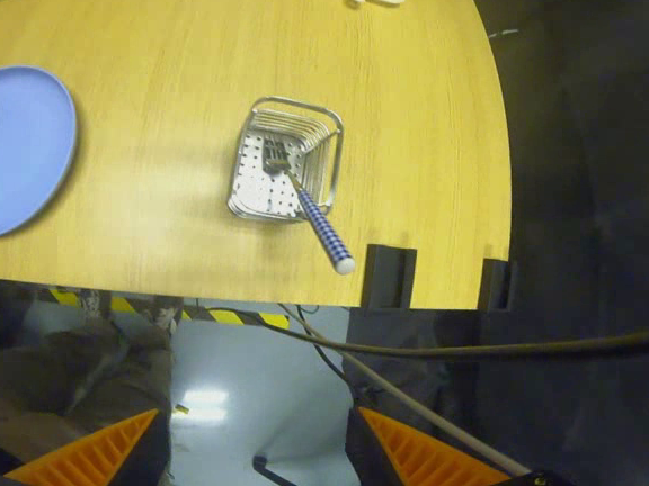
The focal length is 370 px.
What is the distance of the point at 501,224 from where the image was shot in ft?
1.526

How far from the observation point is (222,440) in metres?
1.069

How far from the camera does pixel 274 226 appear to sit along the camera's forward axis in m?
0.367

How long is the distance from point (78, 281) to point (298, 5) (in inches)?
17.94

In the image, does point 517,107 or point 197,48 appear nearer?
point 197,48

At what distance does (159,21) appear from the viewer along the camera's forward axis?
322 millimetres

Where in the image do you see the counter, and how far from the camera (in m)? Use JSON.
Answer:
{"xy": [166, 72], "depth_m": 0.328}

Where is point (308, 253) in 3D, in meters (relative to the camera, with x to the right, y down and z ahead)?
(-0.016, 0.012, 0.379)

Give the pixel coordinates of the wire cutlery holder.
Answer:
(256, 191)

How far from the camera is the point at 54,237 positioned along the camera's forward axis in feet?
0.958

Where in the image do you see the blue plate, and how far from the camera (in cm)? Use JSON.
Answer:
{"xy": [30, 140], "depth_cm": 27.4}

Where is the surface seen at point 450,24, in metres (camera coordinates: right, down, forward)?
(0.212, -0.394, 0.454)

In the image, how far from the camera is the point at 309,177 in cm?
35.5

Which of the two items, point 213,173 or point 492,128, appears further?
point 492,128

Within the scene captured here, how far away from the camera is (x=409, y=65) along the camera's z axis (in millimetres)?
423

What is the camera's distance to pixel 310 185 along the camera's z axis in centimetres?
35.6

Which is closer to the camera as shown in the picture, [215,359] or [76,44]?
[76,44]

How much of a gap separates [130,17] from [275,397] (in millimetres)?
1242

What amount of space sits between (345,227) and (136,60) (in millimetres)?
312

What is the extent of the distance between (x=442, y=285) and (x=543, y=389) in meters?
0.618
